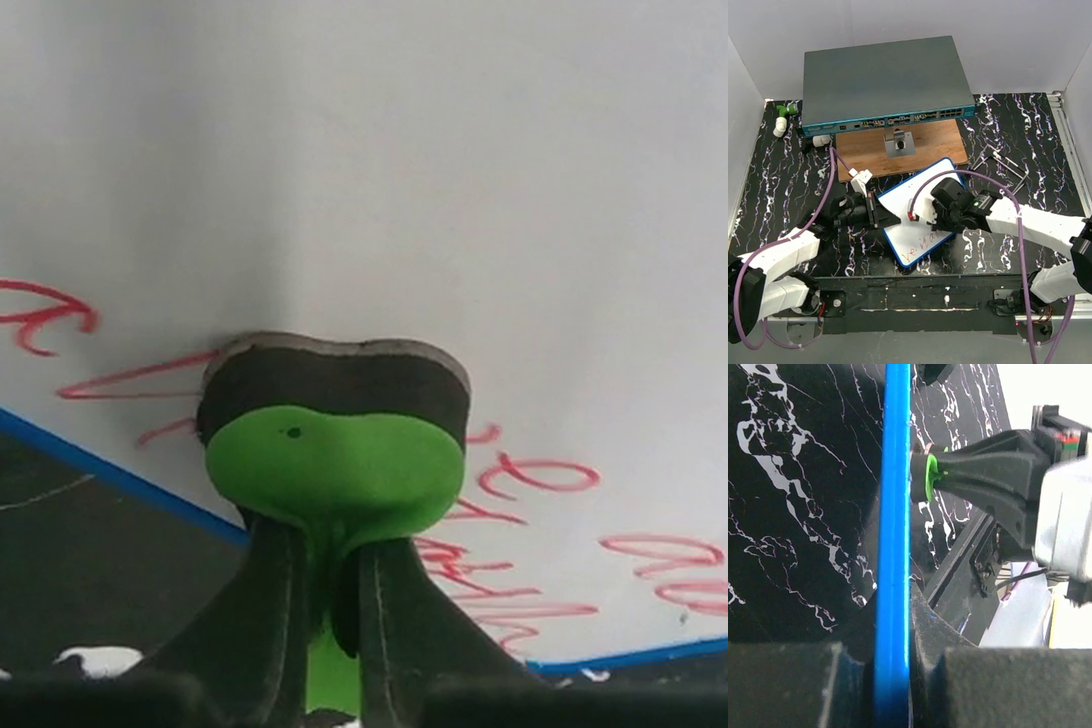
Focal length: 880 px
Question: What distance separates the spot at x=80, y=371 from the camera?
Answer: ~0.134 meters

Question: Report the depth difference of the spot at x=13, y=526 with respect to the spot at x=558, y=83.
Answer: ~0.094 meters

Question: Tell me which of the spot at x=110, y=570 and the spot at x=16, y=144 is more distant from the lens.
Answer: the spot at x=110, y=570

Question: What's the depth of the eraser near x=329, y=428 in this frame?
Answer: ~0.113 meters

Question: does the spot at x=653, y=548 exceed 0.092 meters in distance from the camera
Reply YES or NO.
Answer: YES

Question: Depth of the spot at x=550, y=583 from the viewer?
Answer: ~0.181 meters

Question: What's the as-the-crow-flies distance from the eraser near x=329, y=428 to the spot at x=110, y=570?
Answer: ~0.107 meters

